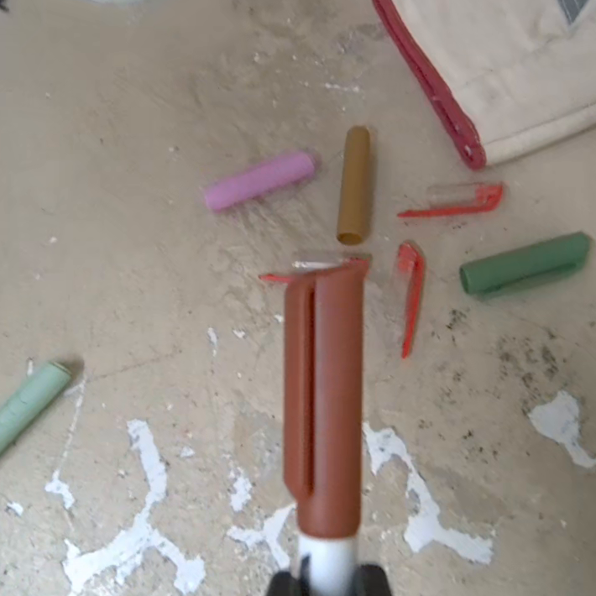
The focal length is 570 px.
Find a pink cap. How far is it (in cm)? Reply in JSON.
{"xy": [290, 167], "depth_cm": 28.5}
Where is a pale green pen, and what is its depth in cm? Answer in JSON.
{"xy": [38, 390], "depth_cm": 25.3}
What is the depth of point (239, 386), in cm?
25.5
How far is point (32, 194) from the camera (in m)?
0.308
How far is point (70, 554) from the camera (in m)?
0.235
